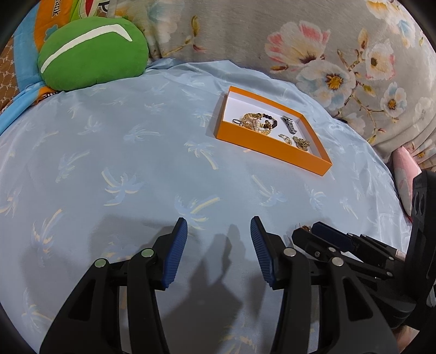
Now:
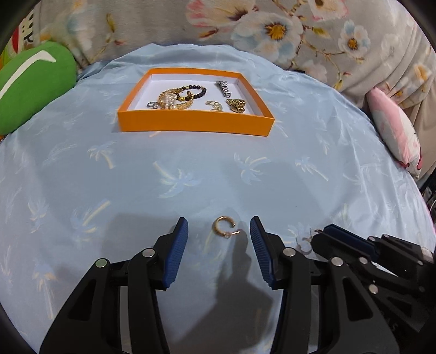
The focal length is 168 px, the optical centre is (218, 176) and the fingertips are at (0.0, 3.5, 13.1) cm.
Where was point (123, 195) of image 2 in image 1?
[231, 195]
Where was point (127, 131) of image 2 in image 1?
[222, 139]
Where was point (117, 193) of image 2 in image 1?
[223, 192]
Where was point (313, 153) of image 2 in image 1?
[350, 196]
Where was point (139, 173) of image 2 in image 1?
[241, 180]
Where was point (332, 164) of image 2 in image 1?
[361, 208]
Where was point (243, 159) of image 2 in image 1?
[310, 190]
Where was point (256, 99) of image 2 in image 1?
[316, 143]
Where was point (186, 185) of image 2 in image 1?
[278, 200]
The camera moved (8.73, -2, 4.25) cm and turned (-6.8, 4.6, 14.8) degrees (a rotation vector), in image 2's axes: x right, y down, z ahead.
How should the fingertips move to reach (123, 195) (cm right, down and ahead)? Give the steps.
In image 1: (231, 195)
Lens distortion: too large to triangulate
Depth ≈ 13.5 cm
Right of the camera ≈ -8.6 cm
Down from the camera ≈ 1.7 cm
Offset = (right, down, depth) − fingertips = (-8.6, 1.7, 13.5) − (0.0, 3.5, 13.1) = (-8.6, -1.8, 0.4) cm
Would closing now pinch that exact spot? no
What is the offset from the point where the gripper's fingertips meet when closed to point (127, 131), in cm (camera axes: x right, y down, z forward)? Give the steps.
In image 1: (222, 139)
Lens distortion: too large to triangulate
Depth ≈ 18.9 cm
Right of the camera ≈ -11.8 cm
Down from the camera ≈ -5.9 cm
Offset = (right, down, depth) − fingertips = (-11.8, -5.9, 18.9) − (0.0, 3.5, 13.1) = (-11.8, -9.4, 5.8) cm
Would closing now pinch that exact spot? no
